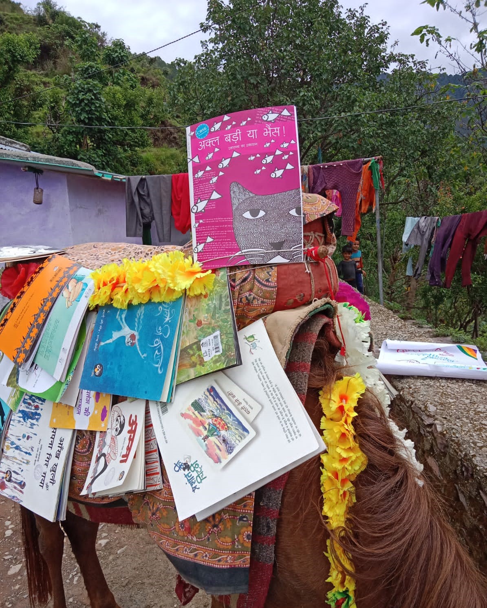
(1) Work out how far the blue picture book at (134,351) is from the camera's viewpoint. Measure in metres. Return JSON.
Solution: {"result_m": 0.778}
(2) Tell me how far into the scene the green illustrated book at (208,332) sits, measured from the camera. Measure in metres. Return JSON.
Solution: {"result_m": 0.723}
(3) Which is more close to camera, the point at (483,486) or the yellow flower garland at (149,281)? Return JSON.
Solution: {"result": "yellow flower garland at (149,281)"}
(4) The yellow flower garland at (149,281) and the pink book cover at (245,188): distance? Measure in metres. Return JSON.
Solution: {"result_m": 0.222}
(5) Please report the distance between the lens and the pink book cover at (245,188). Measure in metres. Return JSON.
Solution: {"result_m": 0.756}
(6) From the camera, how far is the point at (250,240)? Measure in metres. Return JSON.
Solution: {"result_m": 0.756}
